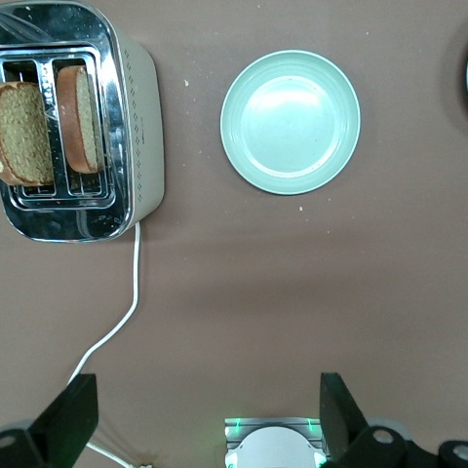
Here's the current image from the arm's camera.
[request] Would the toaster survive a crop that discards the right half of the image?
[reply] Yes
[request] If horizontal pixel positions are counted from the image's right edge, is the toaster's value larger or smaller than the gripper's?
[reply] Larger
